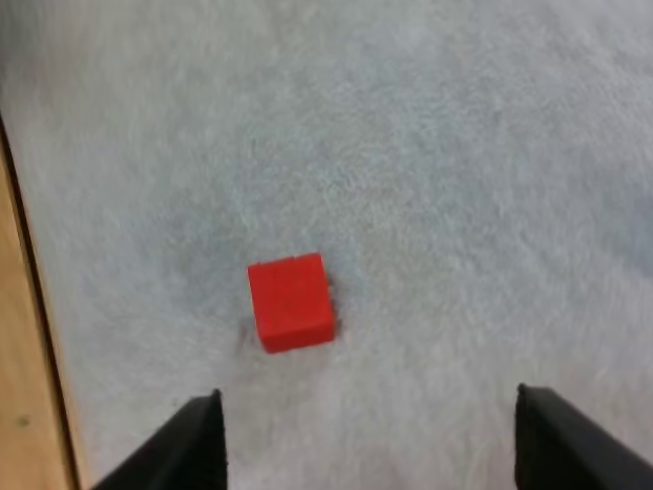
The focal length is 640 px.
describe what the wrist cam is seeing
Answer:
A red cube sits on a mottled grey surface with a strip of wood along the left edge and two dark gripper fingers at the bottom.
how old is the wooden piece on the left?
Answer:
Can't tell its age from a photo.
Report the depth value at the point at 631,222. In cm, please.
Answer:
38.1 centimeters
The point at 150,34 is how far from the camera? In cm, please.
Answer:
45.1 centimeters
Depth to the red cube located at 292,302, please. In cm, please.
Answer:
32.9 centimeters
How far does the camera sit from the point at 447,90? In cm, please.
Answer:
42.1 centimeters
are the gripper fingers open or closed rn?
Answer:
open, spread apart
